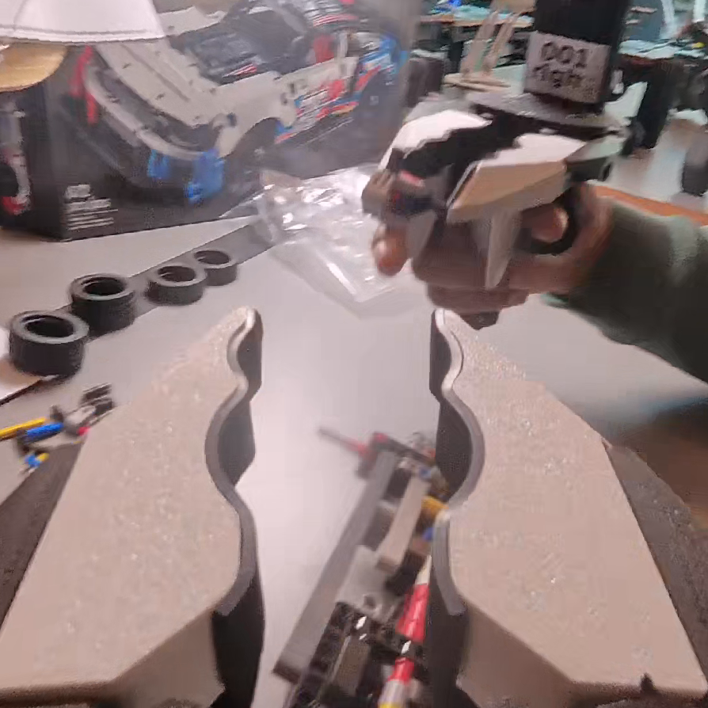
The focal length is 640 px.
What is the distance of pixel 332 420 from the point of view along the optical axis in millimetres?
375

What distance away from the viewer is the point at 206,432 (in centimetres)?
9.6

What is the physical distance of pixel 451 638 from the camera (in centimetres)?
7.2

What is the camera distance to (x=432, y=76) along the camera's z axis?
97.4 centimetres

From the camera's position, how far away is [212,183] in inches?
23.58

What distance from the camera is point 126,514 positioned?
0.266 ft

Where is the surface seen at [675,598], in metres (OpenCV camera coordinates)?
(0.036, 0.028, 0.071)

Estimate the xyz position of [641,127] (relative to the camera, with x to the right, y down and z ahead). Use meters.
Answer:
(0.364, -0.287, 0.823)

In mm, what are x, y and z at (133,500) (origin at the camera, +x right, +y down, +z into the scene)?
(-29, 19, 83)

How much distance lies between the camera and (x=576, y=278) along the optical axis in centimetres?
37.2

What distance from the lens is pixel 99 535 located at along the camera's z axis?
7.8 centimetres

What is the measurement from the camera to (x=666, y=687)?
2.45 inches
